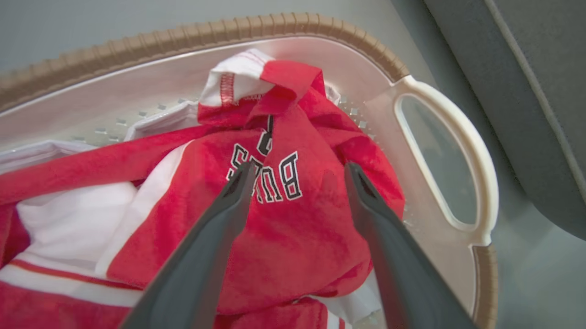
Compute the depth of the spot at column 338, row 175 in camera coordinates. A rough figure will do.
5 inches
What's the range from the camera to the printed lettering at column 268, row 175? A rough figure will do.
5 inches
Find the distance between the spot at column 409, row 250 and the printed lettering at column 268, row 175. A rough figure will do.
3 inches
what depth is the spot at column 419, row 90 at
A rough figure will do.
5 inches
